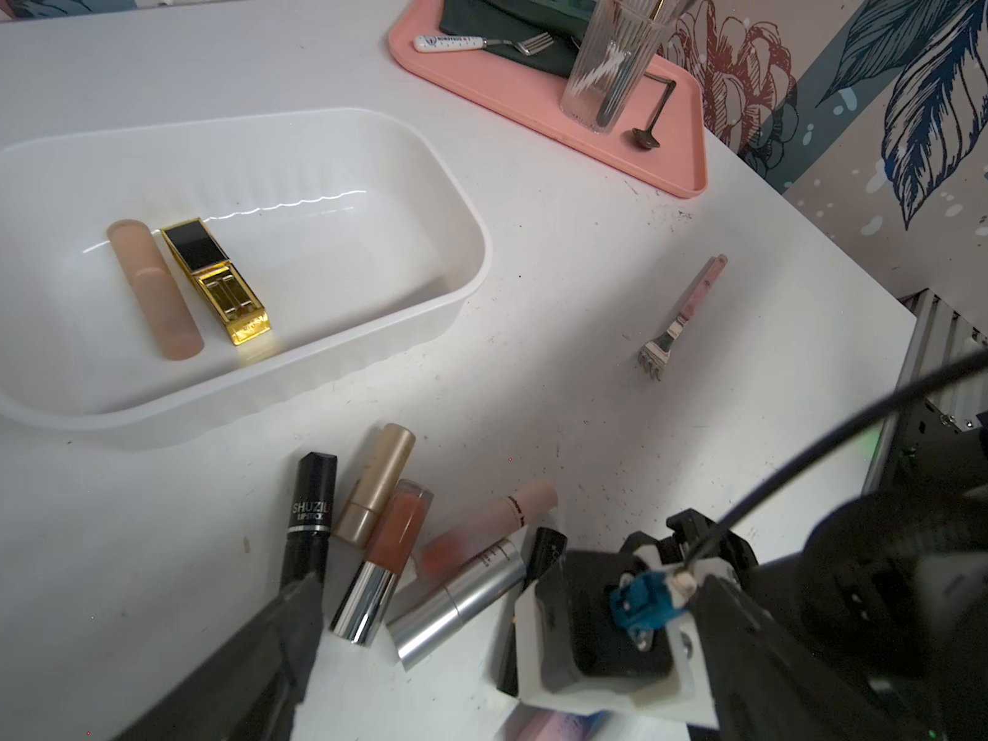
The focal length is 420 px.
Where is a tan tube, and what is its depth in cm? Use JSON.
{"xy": [144, 268], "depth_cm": 24.1}
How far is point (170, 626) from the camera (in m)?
0.192
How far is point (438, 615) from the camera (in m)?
0.213
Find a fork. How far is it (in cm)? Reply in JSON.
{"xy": [540, 42], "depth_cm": 51.8}
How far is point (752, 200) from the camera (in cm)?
52.6
